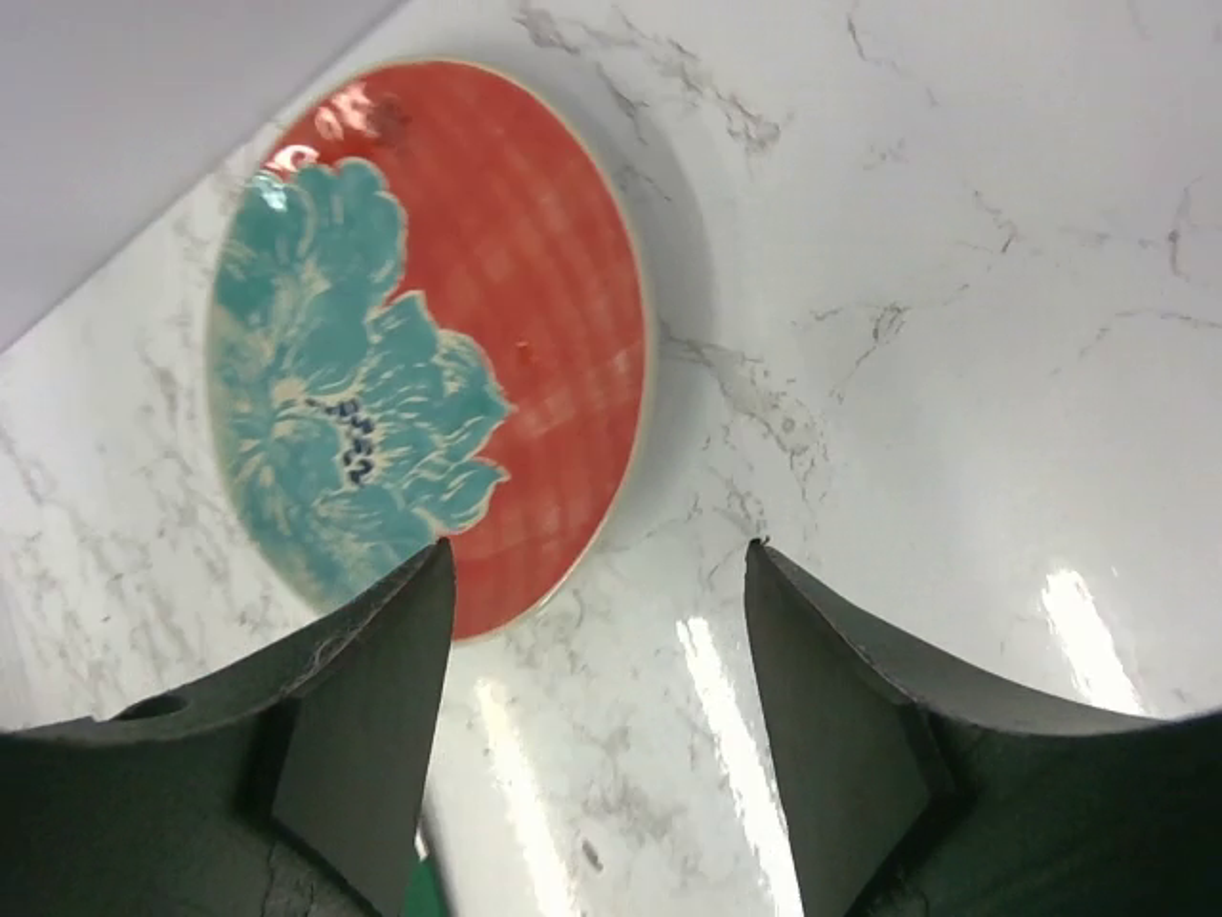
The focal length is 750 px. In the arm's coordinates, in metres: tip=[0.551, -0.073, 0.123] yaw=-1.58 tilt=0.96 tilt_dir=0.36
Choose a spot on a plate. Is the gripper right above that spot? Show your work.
Plate: at (430, 339)
Where the gripper would land: (749, 523)
Offset right in the picture ≈ -0.122 m
Offset up in the picture ≈ 0.068 m
Picture right, in the arm's axes = (cos(yaw), sin(yaw)) = (cos(-1.58), sin(-1.58)) = (-0.009, -1.000)
Picture up, in the arm's axes = (-sin(yaw), cos(yaw)) = (1.000, -0.009)
Move = offset right · picture right + offset up · picture up = -0.122 · (-0.009, -1.000) + 0.068 · (1.000, -0.009) = (0.069, 0.121) m
New position = tip + move = (0.551, -0.073) + (0.069, 0.121) = (0.620, 0.048) m
Length of the move = √(0.069² + 0.121²) = 0.139 m
Lined up (within 0.02 m)? 0.139 ≥ 0.02, so no
